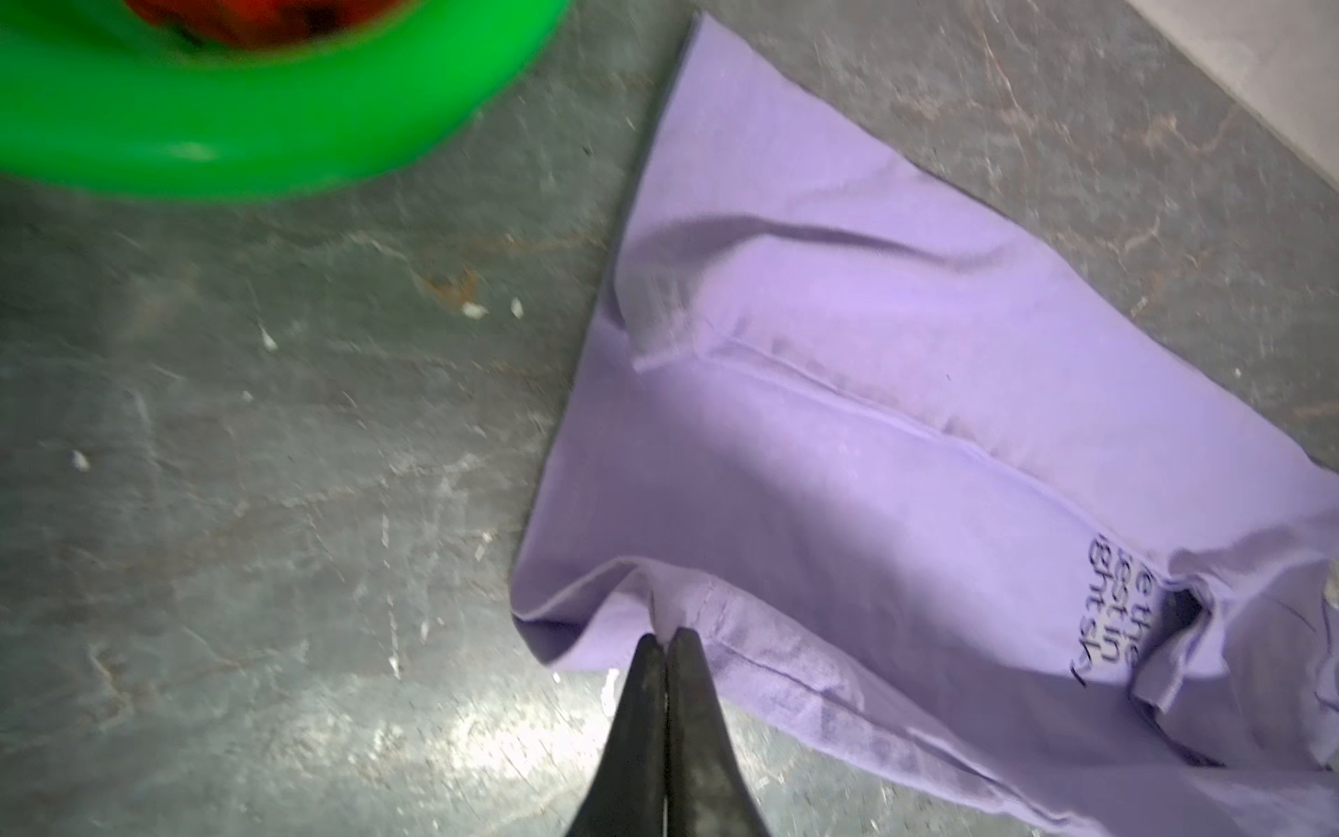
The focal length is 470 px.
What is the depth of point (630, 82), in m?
0.178
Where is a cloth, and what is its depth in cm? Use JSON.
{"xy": [987, 547], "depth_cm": 23.7}
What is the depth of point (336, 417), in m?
0.148
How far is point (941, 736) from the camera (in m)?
0.207
